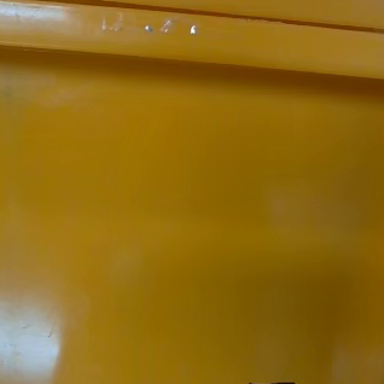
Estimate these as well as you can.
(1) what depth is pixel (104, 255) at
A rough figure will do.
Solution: 25 cm
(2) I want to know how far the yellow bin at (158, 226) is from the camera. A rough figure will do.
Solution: 25 cm
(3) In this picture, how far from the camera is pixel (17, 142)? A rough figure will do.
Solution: 22 cm
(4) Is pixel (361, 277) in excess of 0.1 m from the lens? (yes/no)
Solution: Yes
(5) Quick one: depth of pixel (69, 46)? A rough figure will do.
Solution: 15 cm
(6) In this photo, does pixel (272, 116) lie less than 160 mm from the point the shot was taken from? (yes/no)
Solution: No
